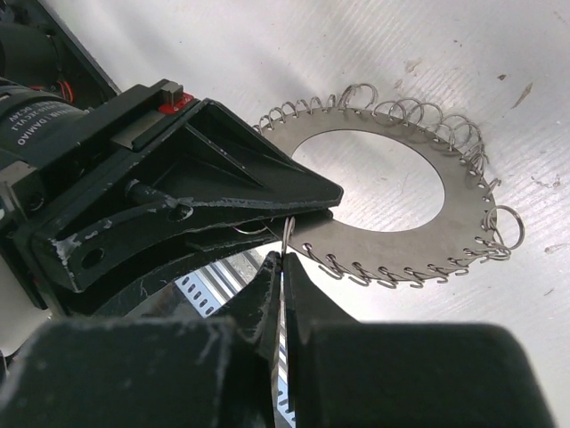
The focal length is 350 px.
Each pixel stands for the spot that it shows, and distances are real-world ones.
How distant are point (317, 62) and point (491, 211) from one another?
156mm

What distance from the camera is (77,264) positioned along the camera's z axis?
0.105m

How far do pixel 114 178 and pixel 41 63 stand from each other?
0.340 m

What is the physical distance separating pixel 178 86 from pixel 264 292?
0.362 feet

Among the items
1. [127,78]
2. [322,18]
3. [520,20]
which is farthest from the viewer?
[127,78]

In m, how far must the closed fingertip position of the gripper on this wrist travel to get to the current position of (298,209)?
0.023

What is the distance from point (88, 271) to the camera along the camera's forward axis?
0.111 metres

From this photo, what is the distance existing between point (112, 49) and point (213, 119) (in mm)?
256

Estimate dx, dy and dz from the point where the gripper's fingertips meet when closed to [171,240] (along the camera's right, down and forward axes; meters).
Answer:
(-0.049, -0.007, 0.001)

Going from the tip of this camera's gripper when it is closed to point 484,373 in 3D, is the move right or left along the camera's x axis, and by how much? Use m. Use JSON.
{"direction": "right", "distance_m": 0.019}

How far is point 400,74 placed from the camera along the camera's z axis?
23.1cm

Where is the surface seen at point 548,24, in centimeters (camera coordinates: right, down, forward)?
(14.4, -10.6, 19.0)

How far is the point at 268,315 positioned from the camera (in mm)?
80

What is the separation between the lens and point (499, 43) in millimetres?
202

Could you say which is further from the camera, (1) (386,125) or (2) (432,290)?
(2) (432,290)

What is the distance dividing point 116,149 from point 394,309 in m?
0.238

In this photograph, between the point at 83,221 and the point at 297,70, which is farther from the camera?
the point at 297,70

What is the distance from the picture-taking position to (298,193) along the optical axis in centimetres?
15.9

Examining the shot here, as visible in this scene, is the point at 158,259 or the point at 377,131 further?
the point at 377,131

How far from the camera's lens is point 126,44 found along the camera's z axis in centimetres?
33.4

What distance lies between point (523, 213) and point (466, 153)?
0.052 m

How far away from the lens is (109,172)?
0.122 meters

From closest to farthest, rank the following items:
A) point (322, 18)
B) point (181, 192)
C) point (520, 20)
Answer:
1. point (181, 192)
2. point (520, 20)
3. point (322, 18)

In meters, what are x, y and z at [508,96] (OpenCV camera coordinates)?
(0.134, -0.072, 0.207)

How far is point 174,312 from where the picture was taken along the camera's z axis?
41.9 cm

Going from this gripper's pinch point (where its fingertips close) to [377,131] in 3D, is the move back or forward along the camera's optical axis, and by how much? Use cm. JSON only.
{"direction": "forward", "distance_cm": 9.3}

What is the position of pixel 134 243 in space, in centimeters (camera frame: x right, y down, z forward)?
(-5.3, 1.0, 12.2)
